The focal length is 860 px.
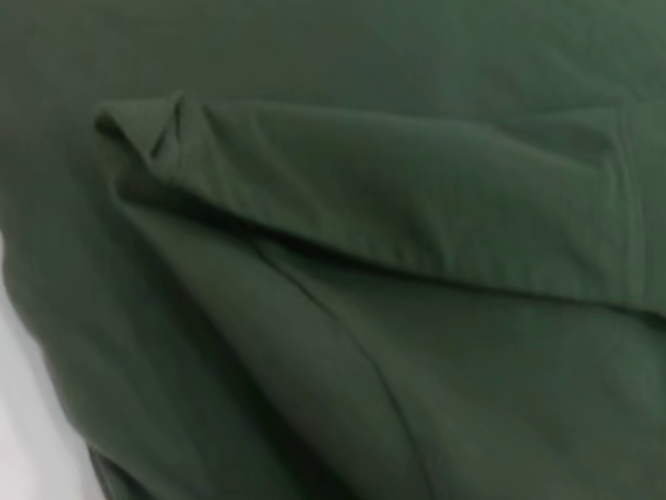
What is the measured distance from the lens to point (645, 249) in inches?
12.47

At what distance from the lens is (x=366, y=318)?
0.26 m

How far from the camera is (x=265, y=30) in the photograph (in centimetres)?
32.4

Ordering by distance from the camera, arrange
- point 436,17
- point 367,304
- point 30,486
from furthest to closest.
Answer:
point 436,17 → point 367,304 → point 30,486

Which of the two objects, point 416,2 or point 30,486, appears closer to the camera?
point 30,486

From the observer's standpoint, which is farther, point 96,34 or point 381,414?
point 96,34

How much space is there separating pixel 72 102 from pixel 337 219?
90mm

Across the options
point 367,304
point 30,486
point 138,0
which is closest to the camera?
point 30,486

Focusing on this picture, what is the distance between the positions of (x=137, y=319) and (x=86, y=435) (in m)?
0.04

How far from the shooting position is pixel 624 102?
37.1cm

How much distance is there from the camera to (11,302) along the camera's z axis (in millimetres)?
227

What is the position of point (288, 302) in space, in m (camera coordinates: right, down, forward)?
(-0.013, 0.015, 0.246)

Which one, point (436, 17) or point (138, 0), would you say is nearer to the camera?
point (138, 0)

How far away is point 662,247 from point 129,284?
0.649ft

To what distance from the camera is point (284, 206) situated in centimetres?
26.6

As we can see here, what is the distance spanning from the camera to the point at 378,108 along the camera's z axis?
0.32 metres

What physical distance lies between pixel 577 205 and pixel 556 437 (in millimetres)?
95

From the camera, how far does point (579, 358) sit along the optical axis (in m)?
0.27

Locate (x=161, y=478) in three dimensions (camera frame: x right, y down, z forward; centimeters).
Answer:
(-4.1, 5.5, 20.9)

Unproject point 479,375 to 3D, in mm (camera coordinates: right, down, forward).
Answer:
(44, 38, 258)

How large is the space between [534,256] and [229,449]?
129 millimetres

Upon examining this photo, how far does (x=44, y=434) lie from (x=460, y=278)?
134 mm

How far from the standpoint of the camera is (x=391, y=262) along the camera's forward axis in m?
0.27
